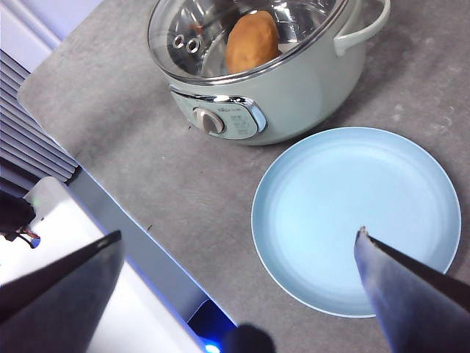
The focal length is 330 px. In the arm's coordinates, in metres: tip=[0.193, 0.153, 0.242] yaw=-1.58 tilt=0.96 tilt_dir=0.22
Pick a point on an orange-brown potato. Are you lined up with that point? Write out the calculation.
Orange-brown potato: pixel (252, 44)
Where the gripper would land if it went straight down: (311, 322)
Error right in the image ≈ -0.025 m
Error up in the image ≈ 0.276 m
Image right, in the arm's axes = (cos(yaw), sin(yaw)) = (cos(-1.58), sin(-1.58)) = (-0.009, -1.000)
Image up, in the arm's axes = (-sin(yaw), cos(yaw)) = (1.000, -0.009)
Move = error right · image right + error up · image up = -0.025 · (-0.009, -1.000) + 0.276 · (1.000, -0.009) = (0.276, 0.023) m
Goal = tip + move = (0.193, 0.153) + (0.276, 0.023) = (0.469, 0.176) m
Distance to move = √(0.276² + 0.023²) = 0.277 m
Lined up (within 0.02 m)? 0.277 ≥ 0.02, so no
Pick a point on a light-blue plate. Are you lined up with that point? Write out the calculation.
Light-blue plate: pixel (343, 179)
Where the gripper would land if it went straight down: (311, 322)
Error right in the image ≈ 0.052 m
Error up in the image ≈ 0.142 m
Image right, in the arm's axes = (cos(yaw), sin(yaw)) = (cos(-1.58), sin(-1.58)) = (-0.009, -1.000)
Image up, in the arm's axes = (-sin(yaw), cos(yaw)) = (1.000, -0.009)
Move = error right · image right + error up · image up = 0.052 · (-0.009, -1.000) + 0.142 · (1.000, -0.009) = (0.142, -0.053) m
Goal = tip + move = (0.193, 0.153) + (0.142, -0.053) = (0.335, 0.100) m
Distance to move = √(0.142² + (-0.053)²) = 0.152 m
Lined up (within 0.02 m)? 0.152 ≥ 0.02, so no
